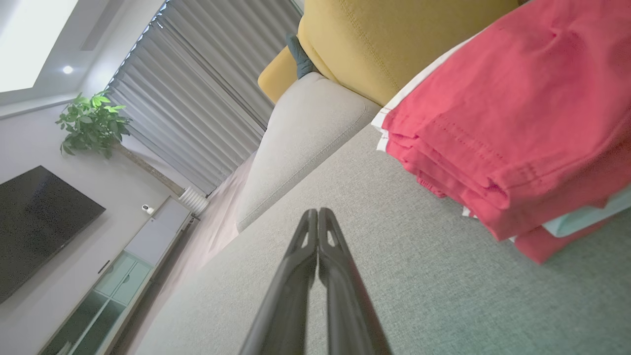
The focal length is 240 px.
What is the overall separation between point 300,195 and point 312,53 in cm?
155.6

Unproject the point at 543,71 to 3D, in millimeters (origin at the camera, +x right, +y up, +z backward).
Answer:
(120, 67, -122)

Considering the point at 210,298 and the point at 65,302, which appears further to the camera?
the point at 65,302

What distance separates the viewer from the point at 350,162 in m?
0.349

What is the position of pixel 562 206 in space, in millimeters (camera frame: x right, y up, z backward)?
(117, -5, -111)

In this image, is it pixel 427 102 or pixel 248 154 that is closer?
pixel 427 102

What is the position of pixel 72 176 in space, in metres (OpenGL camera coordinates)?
(-2.593, 0.219, -2.490)

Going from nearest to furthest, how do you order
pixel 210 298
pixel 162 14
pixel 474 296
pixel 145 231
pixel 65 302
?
pixel 474 296 < pixel 210 298 < pixel 65 302 < pixel 145 231 < pixel 162 14

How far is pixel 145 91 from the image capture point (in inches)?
132.65

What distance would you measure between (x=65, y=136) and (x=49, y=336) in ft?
7.527

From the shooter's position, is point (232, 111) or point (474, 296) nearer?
point (474, 296)

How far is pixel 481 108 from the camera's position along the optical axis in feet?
0.456

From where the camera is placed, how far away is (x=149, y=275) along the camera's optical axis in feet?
7.329

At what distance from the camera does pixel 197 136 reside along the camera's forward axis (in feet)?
12.242

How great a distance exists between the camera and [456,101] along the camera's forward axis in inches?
5.96

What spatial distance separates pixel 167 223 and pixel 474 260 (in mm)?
3173

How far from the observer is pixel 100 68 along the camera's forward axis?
3153mm

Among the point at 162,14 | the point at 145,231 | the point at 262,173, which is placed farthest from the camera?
the point at 162,14

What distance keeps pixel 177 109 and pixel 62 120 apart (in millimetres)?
1298

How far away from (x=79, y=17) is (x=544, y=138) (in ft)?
12.890

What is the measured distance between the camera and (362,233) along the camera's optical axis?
232mm

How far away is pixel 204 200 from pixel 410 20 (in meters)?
3.579

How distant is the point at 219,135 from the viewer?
3.745m
